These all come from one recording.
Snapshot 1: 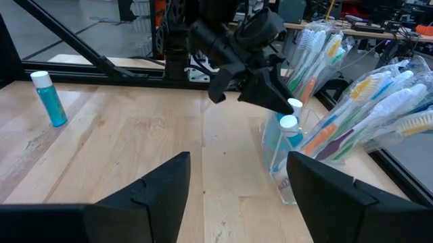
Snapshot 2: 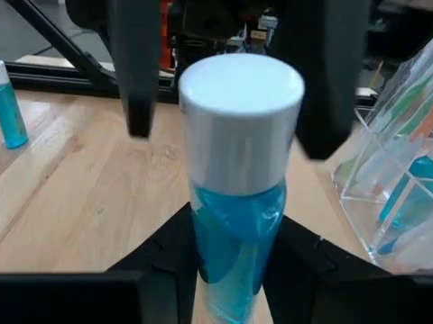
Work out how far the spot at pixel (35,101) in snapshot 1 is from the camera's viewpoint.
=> 16.9 inches
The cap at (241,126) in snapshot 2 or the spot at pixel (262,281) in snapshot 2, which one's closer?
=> The cap at (241,126) in snapshot 2
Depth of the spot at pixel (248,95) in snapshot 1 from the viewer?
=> 12.4 inches
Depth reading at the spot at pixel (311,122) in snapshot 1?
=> 18.1 inches
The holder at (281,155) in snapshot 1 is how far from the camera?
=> 11.8 inches
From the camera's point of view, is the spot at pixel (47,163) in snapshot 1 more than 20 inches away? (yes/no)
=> No
